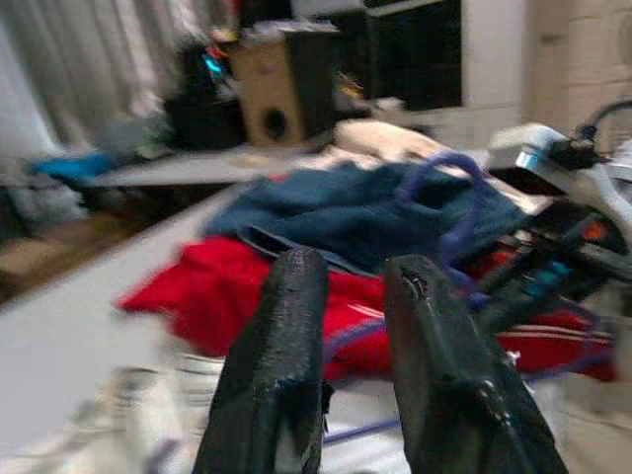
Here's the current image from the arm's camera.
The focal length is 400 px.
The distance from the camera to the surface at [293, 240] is fifty-one centimetres.
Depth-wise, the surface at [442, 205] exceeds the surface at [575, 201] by eighteen centimetres.
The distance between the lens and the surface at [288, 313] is seven centimetres.
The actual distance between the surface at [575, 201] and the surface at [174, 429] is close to twenty-nine centimetres.
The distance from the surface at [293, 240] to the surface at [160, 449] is thirty-one centimetres.
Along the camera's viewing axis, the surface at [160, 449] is twenty-four centimetres out.
